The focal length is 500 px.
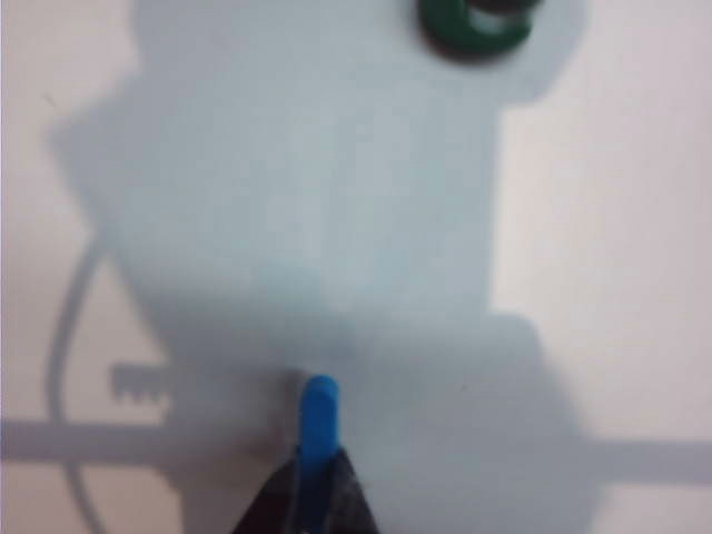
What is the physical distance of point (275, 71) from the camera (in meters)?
0.095

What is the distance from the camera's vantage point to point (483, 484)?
110 millimetres

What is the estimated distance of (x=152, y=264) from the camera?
10.3 centimetres

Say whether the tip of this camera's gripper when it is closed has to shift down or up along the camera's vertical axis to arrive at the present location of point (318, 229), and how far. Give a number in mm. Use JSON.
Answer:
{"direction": "up", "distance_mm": 44}

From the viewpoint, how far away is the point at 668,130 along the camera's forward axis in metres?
0.094

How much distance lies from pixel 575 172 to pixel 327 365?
0.203 feet

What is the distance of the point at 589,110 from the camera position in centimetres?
9.3

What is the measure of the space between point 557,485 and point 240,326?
0.248ft

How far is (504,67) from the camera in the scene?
0.093 meters

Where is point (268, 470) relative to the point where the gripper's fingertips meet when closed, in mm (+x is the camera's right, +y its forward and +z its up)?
(-12, 16, -8)

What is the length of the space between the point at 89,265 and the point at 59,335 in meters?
0.017

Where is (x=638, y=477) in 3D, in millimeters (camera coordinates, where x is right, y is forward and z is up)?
(58, 108, -45)

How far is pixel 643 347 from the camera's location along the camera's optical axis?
102 millimetres

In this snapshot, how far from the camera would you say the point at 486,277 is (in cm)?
10.0

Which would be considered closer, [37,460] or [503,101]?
[503,101]

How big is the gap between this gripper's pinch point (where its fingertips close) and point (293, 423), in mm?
15

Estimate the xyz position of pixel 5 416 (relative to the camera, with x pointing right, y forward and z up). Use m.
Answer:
(-0.079, 0.112, -0.034)

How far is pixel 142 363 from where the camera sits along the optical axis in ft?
0.353

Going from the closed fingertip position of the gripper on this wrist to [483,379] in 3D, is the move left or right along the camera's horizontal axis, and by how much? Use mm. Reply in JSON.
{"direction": "right", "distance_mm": 34}

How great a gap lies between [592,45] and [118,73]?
0.287 ft

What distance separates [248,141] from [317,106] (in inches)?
0.59

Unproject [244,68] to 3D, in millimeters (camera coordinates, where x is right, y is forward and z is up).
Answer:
(-22, 95, 37)
